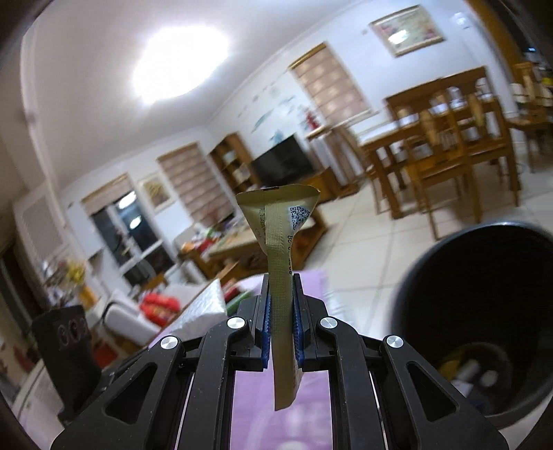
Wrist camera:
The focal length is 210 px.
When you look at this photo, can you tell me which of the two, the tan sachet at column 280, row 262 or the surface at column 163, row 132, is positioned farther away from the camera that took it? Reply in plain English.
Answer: Between the tan sachet at column 280, row 262 and the surface at column 163, row 132, the more distant from the lens is the surface at column 163, row 132.
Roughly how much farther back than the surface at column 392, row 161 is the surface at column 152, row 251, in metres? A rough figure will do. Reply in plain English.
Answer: The surface at column 152, row 251 is more remote from the camera than the surface at column 392, row 161 by 1.3 meters.
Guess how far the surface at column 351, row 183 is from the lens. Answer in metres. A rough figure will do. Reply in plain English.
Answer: The surface at column 351, row 183 is at a depth of 3.2 meters.
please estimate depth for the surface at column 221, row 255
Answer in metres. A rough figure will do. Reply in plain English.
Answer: The photo places the surface at column 221, row 255 at a depth of 2.5 meters.
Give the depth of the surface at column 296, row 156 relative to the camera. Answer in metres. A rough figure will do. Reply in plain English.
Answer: The surface at column 296, row 156 appears at a camera distance of 3.4 meters.
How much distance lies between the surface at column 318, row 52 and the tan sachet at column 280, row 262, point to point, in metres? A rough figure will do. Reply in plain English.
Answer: A straight line from the surface at column 318, row 52 to the tan sachet at column 280, row 262 would be 3.8 meters long.
